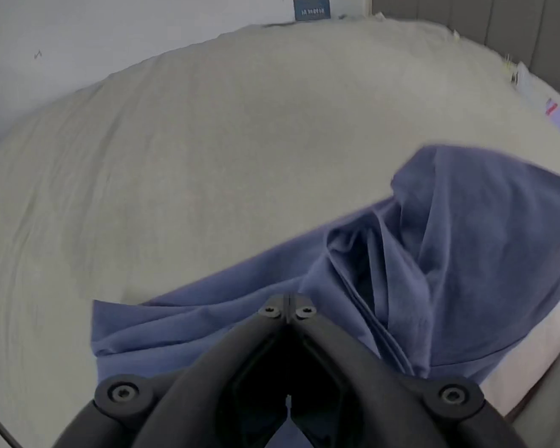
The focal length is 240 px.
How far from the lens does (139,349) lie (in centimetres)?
13.1

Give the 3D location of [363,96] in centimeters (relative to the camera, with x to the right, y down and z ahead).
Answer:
(11.7, -17.7, 29.1)

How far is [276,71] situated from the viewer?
0.362m

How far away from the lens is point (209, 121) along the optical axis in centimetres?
28.6

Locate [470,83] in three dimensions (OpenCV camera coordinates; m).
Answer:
(0.359, -0.251, 0.300)

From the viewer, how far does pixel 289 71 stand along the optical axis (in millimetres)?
356

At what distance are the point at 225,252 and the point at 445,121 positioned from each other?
0.309 meters

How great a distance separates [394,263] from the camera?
125mm

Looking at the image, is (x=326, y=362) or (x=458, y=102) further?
(x=458, y=102)

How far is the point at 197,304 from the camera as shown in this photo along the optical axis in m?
0.153

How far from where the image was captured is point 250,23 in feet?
2.566

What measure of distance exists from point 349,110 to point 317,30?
0.518m

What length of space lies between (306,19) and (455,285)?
1186 mm

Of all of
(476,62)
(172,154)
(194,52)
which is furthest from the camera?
(194,52)

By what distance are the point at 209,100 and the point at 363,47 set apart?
367 millimetres

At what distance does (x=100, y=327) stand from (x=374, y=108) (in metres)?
0.364

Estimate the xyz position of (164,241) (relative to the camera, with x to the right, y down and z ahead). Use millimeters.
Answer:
(-97, 17, 189)

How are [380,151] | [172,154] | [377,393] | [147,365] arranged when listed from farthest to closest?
[172,154] > [380,151] > [147,365] > [377,393]

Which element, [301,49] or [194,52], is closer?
[301,49]

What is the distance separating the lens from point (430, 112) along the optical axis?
0.855ft

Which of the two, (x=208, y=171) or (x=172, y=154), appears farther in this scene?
(x=172, y=154)

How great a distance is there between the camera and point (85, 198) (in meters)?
0.227

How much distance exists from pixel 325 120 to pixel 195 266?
21.4 centimetres
